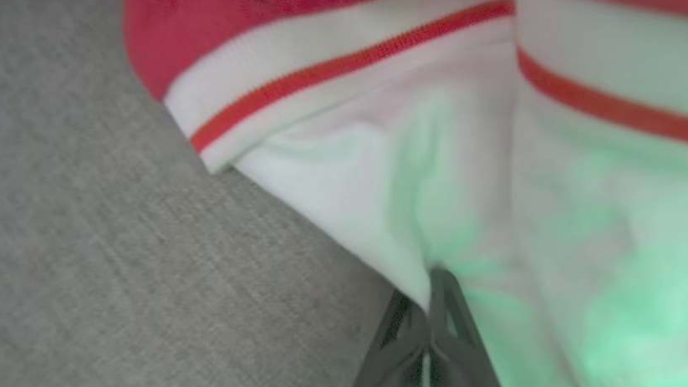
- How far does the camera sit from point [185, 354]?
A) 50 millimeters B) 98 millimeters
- B
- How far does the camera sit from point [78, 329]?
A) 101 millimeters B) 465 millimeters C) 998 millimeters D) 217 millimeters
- A
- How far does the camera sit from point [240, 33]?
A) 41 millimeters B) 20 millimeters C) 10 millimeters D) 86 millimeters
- D
